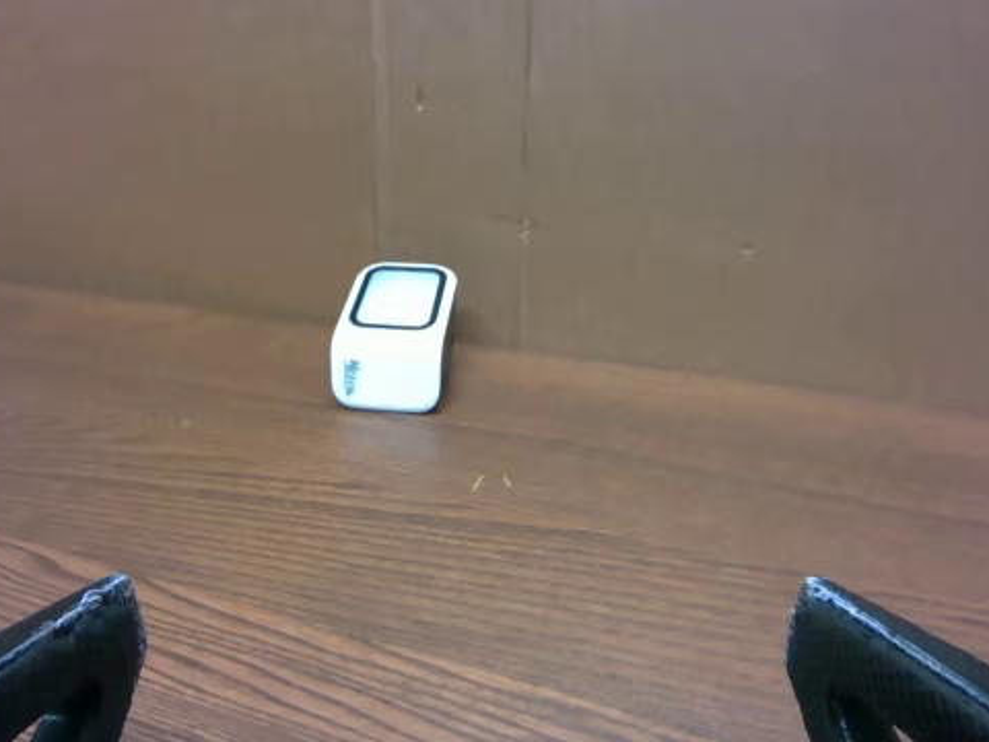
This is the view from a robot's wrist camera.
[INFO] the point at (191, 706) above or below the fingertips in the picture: below
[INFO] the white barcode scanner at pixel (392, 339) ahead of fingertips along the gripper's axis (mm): 415
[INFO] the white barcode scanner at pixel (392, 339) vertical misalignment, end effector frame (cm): 13 down
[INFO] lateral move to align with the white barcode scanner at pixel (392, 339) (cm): 6 to the left
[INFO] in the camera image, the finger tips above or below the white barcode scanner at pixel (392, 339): below
